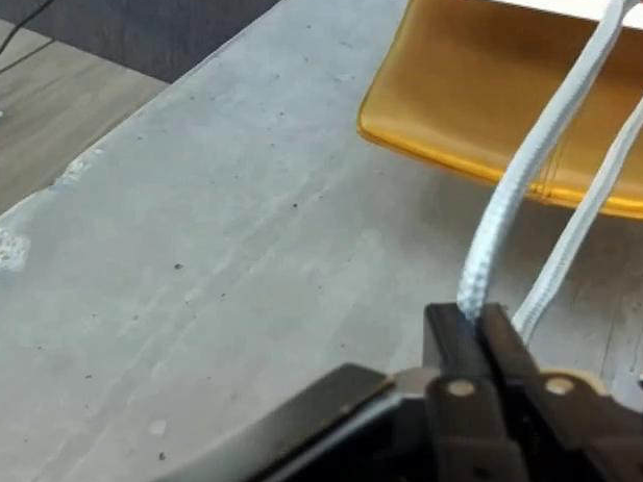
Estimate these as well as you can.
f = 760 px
[request] Range to pixel <175, 423>?
[reply] about 23.7 in
[request] what depth is pixel <118, 292> at
[reply] about 27.6 in
[request] Is pixel <149, 90> more in the foreground than pixel <82, 326>? Reply YES or NO.
[reply] NO
[request] If you measured straight from pixel <475, 96> to pixel <88, 449> with a ruler, what would you get?
[reply] about 17.2 in
[request] whether pixel <88, 449> is farther from the viewer than pixel <475, 96>
Reply YES or NO.
[reply] NO
[request] how about pixel <59, 48>, is it farther than 100 in from the camera
Reply YES or NO.
[reply] NO
[request] Using depth, how far is pixel <118, 292> from pixel <59, 48>?
[reply] about 66.8 in
